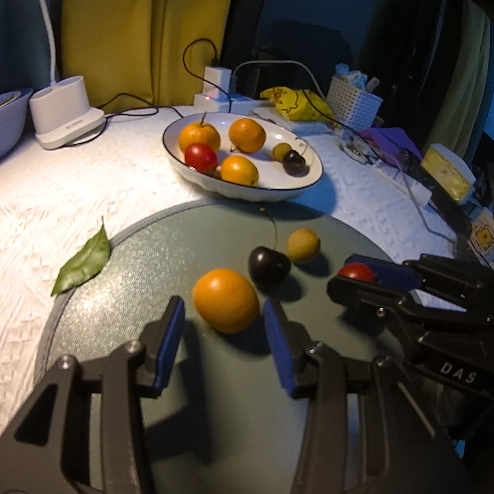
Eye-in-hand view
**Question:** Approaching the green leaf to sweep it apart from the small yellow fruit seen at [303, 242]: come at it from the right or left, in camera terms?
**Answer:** right

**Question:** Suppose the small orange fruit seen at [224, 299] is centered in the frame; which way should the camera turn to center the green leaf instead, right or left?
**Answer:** left

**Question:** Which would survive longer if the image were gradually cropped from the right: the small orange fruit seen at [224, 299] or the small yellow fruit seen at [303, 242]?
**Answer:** the small orange fruit

